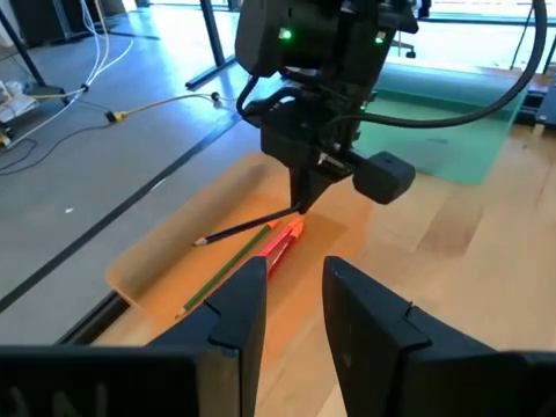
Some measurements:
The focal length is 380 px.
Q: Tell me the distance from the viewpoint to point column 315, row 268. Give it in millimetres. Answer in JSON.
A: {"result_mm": 438}
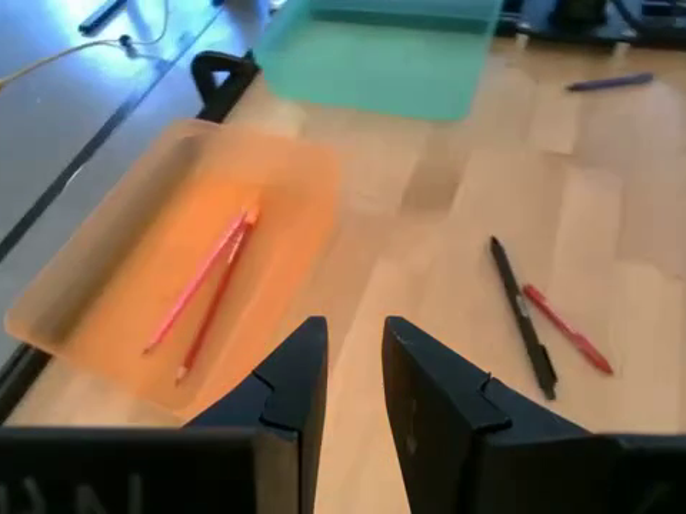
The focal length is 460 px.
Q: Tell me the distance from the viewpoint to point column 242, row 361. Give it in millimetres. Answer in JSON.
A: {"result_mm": 374}
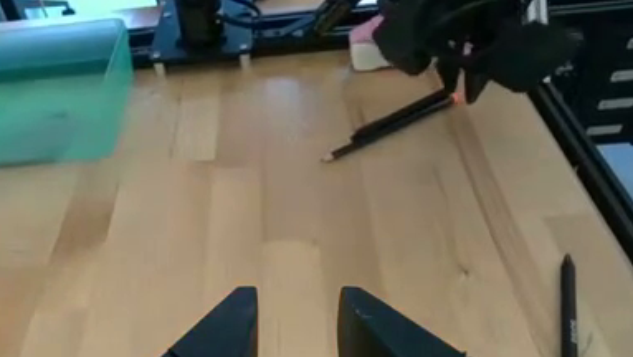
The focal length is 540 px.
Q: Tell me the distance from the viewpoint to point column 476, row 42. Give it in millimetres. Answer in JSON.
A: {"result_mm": 485}
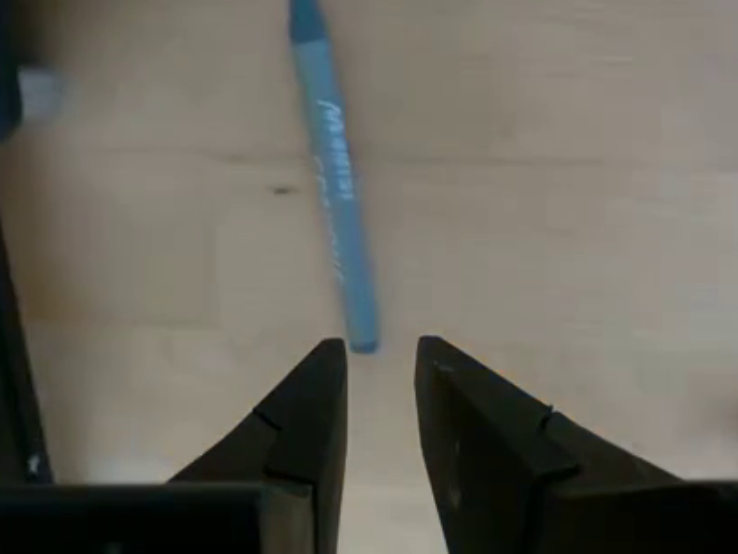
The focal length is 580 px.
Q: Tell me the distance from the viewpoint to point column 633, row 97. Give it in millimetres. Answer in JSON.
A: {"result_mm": 129}
